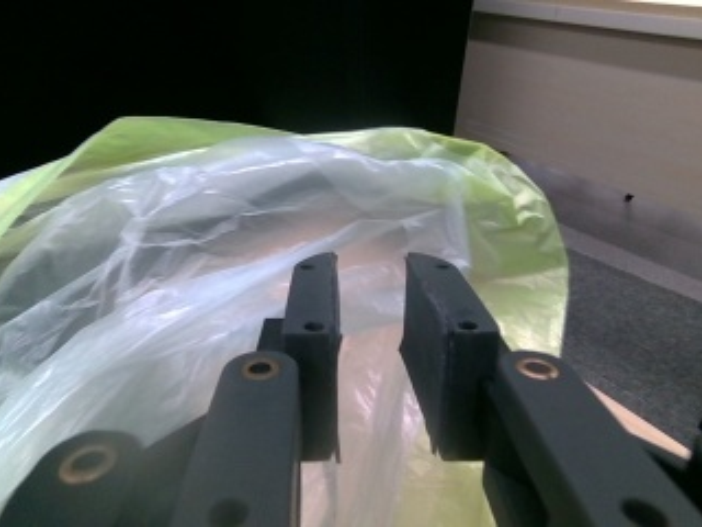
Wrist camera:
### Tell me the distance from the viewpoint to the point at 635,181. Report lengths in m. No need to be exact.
The point at 635,181 sits about 1.41 m away.

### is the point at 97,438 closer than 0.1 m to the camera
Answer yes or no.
yes

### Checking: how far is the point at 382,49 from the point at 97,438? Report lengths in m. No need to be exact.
Looks like 1.53 m.

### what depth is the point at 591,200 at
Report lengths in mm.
Estimated at 1861 mm.

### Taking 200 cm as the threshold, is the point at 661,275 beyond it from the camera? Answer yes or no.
no

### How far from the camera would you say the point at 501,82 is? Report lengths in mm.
Around 1586 mm.

